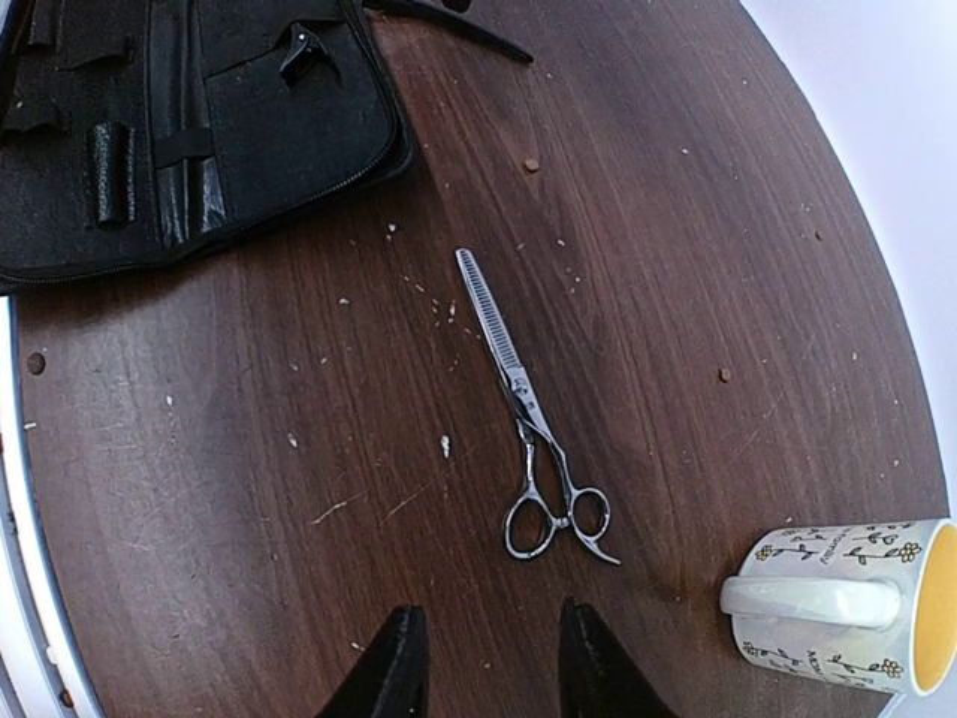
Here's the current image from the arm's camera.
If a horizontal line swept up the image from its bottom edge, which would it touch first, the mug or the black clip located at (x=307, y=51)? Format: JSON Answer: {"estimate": "the mug"}
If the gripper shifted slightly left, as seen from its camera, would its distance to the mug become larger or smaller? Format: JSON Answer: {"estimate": "larger"}
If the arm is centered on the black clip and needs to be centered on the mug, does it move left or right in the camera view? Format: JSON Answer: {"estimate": "right"}
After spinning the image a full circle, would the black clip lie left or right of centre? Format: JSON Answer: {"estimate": "left"}
